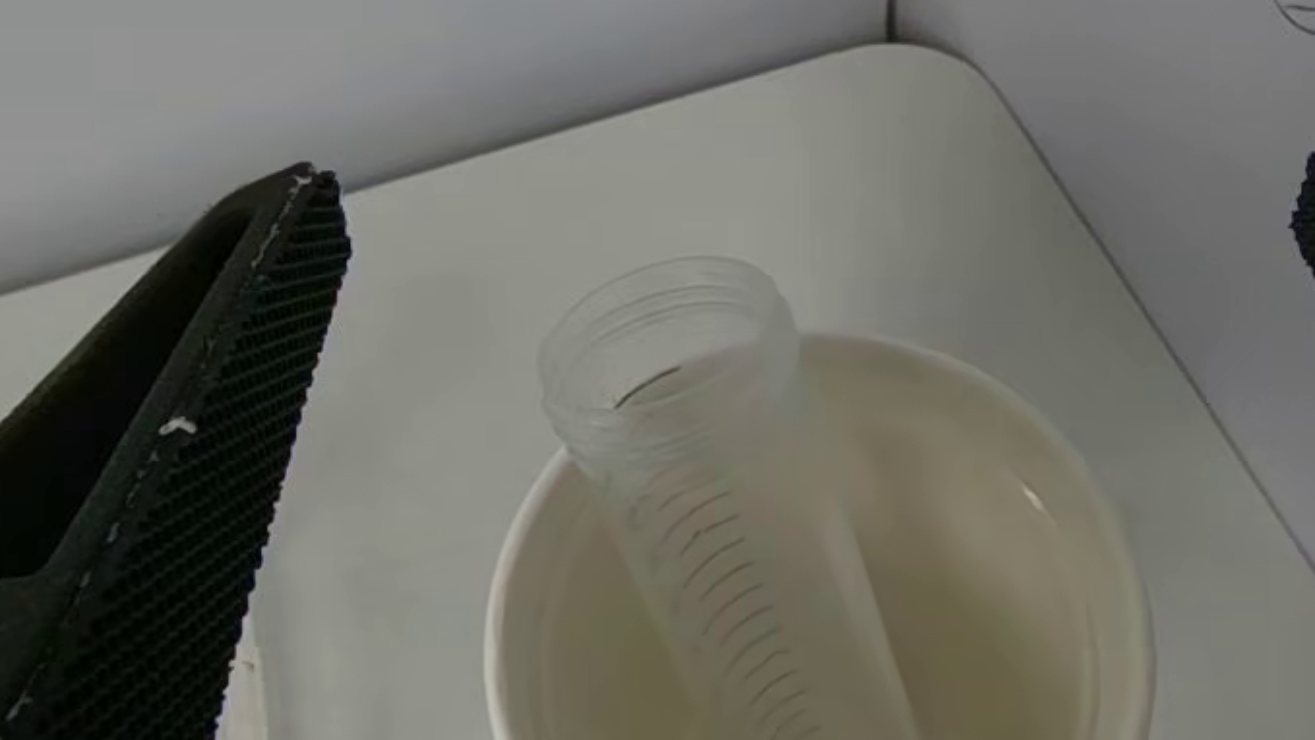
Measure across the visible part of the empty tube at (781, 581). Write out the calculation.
Real span ≈ 2.8 cm
Edge pixels: (660, 627), (858, 552)
Apparent span = √((858 - 660)² + (627 - 552)²) = 212 px
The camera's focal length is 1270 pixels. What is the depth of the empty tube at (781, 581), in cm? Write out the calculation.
Distance = focal length × real span / apparent span = 1270 × 2.8 / 212 = 16.8 cm
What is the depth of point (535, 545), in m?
0.157
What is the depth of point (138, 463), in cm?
8.6
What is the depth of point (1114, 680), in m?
0.140
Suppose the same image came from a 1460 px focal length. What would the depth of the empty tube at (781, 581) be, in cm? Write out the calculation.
Distance = focal length × real span / apparent span = 1460 × 2.8 / 212 = 19.3 cm
